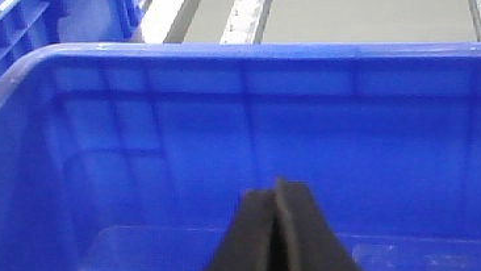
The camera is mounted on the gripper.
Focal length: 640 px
> Looking at the image, how far left or right of the fingertips is the box at pixel (242, 75)?
It's 1.5 centimetres left.
> After a 10 centimetres push forward along its pointing axis, is the end effector still shy of the box at pixel (242, 75)?
yep
